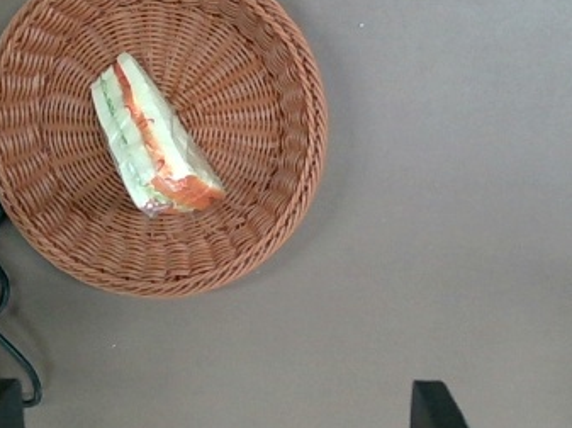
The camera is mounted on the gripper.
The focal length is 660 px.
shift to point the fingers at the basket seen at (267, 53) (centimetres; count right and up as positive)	1, 9
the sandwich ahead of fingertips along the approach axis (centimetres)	35
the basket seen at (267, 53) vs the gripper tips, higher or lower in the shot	higher
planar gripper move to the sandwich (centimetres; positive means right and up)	-8, 3
